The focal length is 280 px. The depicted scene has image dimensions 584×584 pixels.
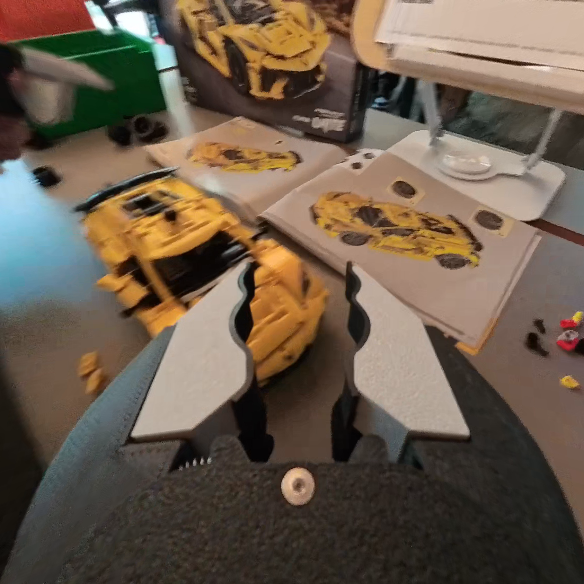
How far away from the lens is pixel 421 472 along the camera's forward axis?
5.0 centimetres

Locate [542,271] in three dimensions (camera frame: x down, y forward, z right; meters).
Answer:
(-0.021, 0.268, 0.252)

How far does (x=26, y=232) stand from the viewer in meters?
0.353

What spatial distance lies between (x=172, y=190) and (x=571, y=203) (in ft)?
1.556

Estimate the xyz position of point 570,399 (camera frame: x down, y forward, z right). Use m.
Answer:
(0.078, 0.193, 0.203)

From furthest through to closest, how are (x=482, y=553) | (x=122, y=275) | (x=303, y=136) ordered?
(x=303, y=136)
(x=122, y=275)
(x=482, y=553)

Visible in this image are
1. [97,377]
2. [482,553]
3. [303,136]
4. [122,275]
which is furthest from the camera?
[303,136]

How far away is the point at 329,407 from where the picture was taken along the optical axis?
0.662 ft

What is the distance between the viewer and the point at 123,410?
0.068m

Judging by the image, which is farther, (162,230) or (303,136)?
(303,136)

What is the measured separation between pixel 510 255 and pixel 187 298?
0.319 metres

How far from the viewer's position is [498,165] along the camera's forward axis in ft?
1.255

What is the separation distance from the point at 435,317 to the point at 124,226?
28.4 centimetres

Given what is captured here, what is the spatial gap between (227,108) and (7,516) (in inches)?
24.23

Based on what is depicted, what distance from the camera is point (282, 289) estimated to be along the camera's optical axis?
22.1 centimetres

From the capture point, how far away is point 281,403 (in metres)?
0.206

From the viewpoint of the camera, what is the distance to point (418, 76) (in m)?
0.297

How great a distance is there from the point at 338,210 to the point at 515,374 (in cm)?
23.4

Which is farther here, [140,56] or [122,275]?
[140,56]

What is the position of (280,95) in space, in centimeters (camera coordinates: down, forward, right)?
(-32.8, 46.7, -1.7)

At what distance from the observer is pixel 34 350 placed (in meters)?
0.248

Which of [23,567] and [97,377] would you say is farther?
[97,377]

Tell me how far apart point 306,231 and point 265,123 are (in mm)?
332
